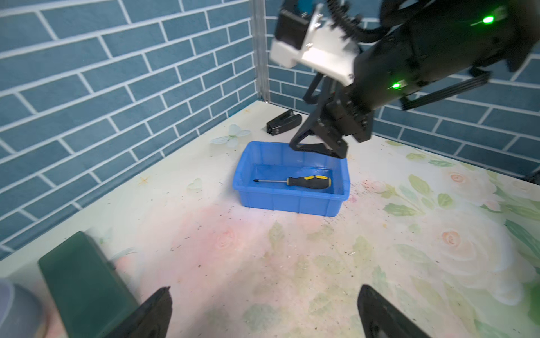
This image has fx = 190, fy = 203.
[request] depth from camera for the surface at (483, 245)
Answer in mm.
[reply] Around 295 mm.
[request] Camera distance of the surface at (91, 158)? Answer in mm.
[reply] Around 418 mm.
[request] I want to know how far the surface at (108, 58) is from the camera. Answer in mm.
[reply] Around 379 mm.
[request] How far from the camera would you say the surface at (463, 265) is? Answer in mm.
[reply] Around 278 mm.
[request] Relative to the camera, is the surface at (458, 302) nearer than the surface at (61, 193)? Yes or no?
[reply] Yes.
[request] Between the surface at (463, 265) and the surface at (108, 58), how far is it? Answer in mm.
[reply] Around 706 mm.
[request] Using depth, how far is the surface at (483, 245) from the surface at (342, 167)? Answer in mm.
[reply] Around 238 mm.
